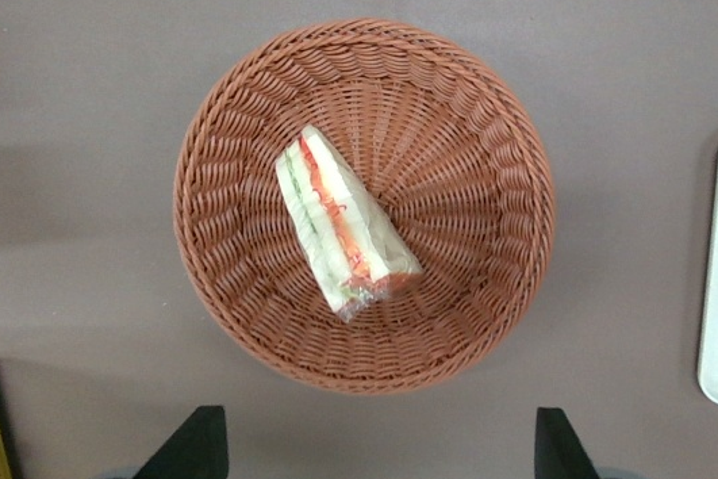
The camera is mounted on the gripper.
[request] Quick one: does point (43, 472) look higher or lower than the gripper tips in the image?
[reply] lower
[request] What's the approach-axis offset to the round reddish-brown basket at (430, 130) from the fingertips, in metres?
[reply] around 0.279 m
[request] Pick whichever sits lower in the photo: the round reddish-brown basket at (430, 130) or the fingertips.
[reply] the fingertips
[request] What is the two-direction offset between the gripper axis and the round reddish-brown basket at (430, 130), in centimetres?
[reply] right: 1.9 cm / up: 10.1 cm
